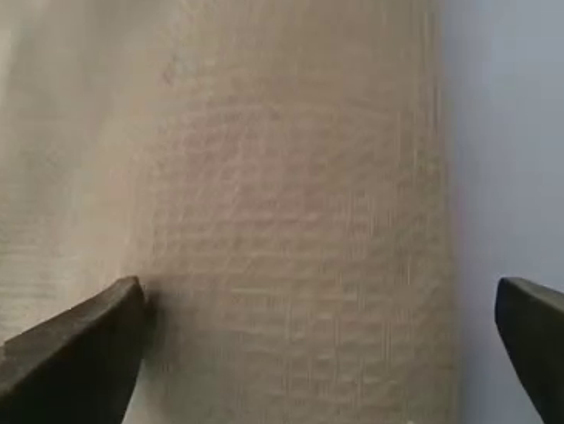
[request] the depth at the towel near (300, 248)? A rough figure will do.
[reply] roughly 0.11 m
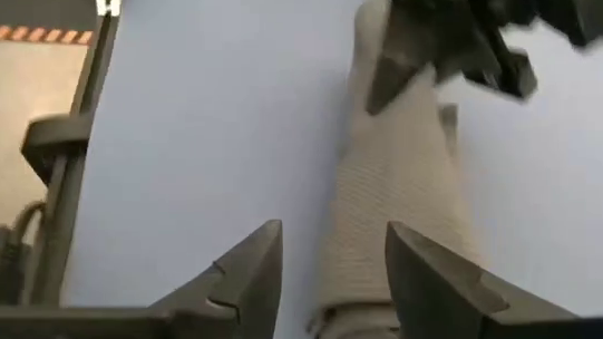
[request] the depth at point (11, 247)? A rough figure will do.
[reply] roughly 0.18 m
